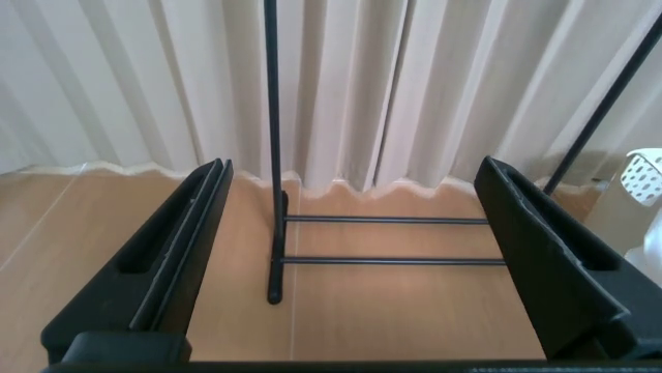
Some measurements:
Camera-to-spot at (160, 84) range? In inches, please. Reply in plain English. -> 40.2 inches or so.
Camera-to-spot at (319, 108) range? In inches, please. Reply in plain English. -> 39.6 inches or so.
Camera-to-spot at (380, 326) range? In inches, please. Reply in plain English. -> 34.5 inches or so.
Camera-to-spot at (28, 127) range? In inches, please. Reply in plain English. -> 44.5 inches or so.
